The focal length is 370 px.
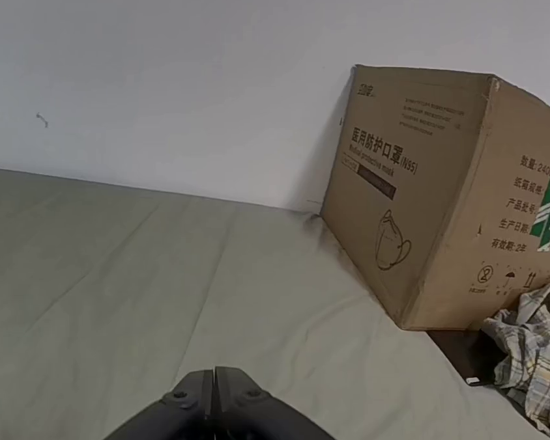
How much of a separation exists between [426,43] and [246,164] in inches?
28.21

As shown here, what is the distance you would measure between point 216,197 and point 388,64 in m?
0.690

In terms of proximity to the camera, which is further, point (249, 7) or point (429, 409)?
point (249, 7)

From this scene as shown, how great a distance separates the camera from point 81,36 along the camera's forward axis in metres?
0.878

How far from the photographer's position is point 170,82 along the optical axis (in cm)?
98.6

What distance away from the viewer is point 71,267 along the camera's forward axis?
600 mm

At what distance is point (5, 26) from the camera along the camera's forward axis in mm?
804

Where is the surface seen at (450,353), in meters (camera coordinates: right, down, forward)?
(0.346, 0.256, 0.647)

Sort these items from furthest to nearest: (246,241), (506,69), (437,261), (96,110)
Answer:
(506,69), (96,110), (246,241), (437,261)

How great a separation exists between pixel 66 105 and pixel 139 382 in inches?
34.79

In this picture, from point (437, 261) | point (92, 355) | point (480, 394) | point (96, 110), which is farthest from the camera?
point (96, 110)

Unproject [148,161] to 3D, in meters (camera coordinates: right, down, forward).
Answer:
(-0.379, -0.179, 1.065)

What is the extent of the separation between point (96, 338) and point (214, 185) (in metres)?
0.729

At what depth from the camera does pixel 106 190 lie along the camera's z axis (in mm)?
984

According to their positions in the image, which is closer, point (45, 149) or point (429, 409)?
point (429, 409)

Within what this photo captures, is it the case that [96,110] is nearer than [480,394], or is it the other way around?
[480,394]

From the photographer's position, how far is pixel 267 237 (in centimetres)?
95.1

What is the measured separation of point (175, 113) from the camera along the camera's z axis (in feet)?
3.365

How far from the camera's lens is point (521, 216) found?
0.645 metres

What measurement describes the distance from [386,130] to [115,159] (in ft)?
2.551

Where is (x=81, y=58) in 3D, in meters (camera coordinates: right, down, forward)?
(-0.548, -0.472, 0.902)

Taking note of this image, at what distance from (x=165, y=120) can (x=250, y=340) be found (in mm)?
728

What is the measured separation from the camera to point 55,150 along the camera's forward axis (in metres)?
0.990
